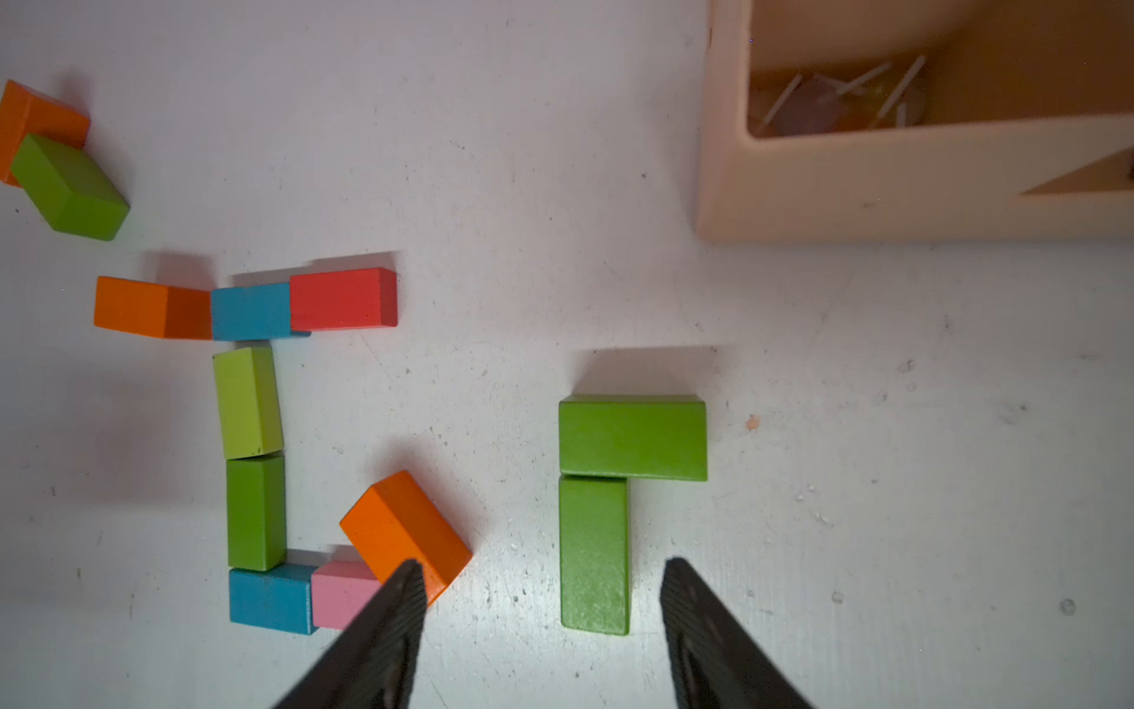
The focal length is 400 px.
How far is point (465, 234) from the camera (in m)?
0.215
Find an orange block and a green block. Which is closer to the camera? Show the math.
Orange block: pixel (396, 527), depth ≈ 19.4 cm
Green block: pixel (623, 436), depth ≈ 16.6 cm
Depths: 16.6 < 19.4
Closer: green block
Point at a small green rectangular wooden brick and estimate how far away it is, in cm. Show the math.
Location: (592, 498)
Opposite edges: (560, 556), (628, 555)
Size in pixels = √((628 - 560)² + (556 - 555)²) = 68 px
True size ≈ 2.9 cm
Depth = focal length · true size / size in pixels = 400 · 2.9 / 68 = 17.1 cm
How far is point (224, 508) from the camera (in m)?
0.258
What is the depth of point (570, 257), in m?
0.201
